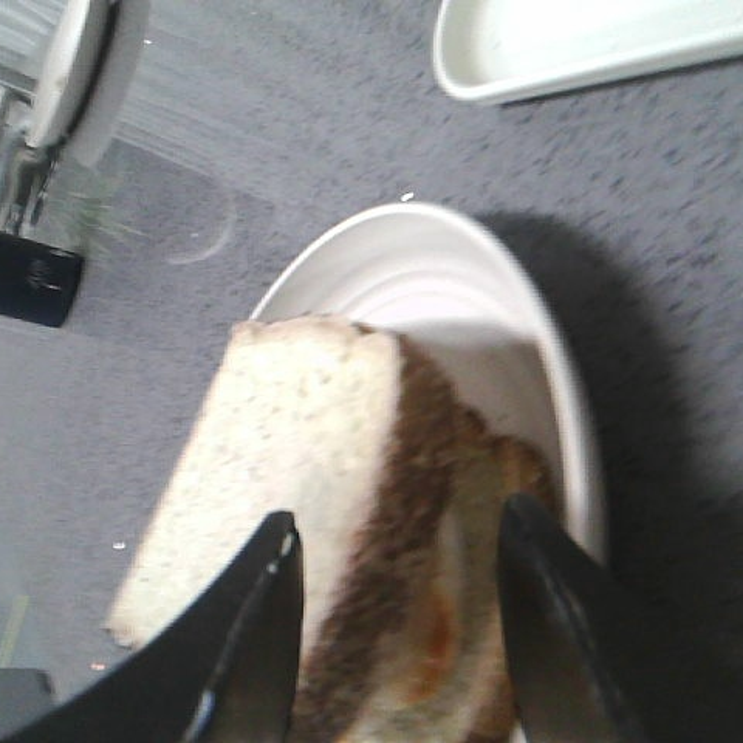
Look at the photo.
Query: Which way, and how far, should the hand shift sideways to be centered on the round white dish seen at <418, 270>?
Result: right 0.4 cm
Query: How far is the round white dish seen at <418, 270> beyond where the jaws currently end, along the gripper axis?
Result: 12.9 cm
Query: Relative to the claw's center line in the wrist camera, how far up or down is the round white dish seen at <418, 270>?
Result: up 1.3 cm
